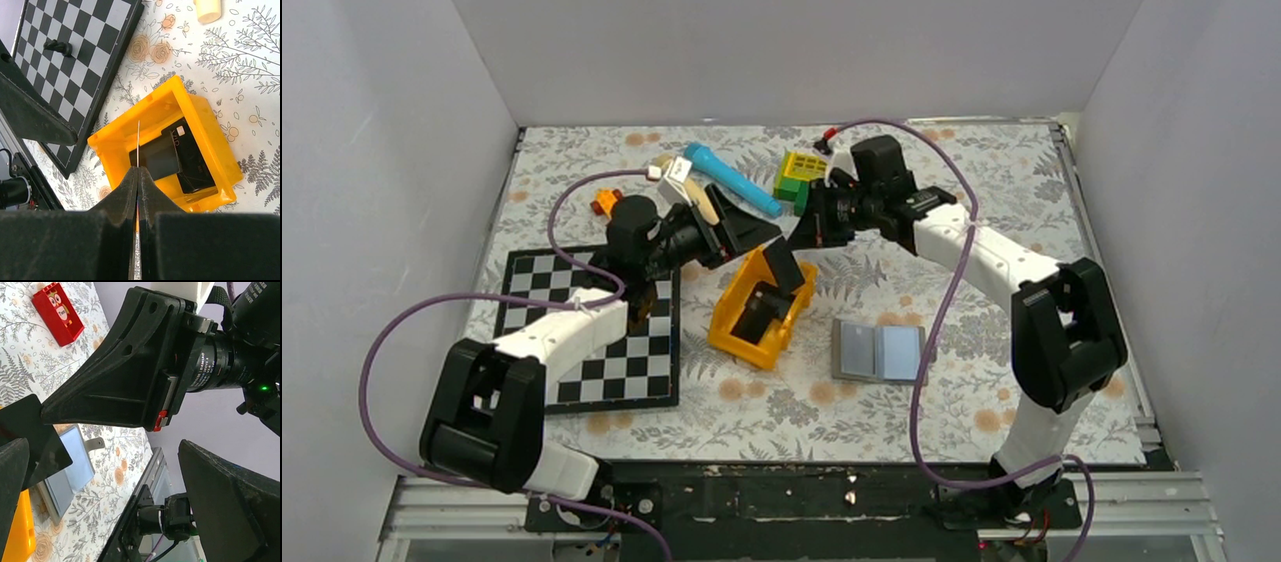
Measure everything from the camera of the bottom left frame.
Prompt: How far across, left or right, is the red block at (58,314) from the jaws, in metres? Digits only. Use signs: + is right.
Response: -0.084

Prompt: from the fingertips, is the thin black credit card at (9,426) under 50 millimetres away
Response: No

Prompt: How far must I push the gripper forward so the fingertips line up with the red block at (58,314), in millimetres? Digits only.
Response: 340

